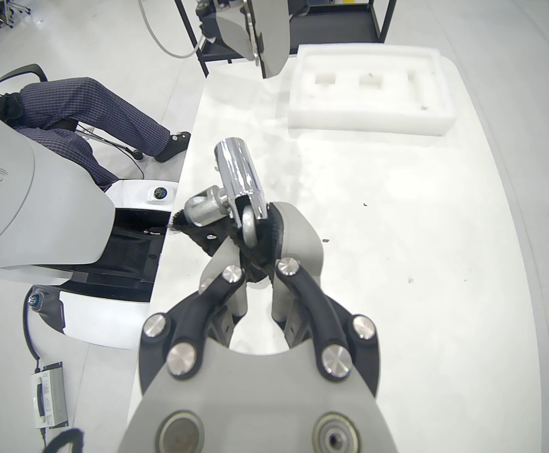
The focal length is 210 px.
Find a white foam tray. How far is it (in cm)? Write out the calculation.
Pixel: (372, 89)
Opposite edges: (291, 83), (453, 92)
Apparent span = √((453 - 291)² + (92 - 83)²) = 162 px
Real span ≈ 31.0 cm
Distance from the camera = focal length · real span / apparent span = 210 · 31.0 / 162 = 40.2 cm
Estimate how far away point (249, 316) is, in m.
0.313
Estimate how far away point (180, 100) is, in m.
1.448
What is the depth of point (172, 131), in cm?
134.7
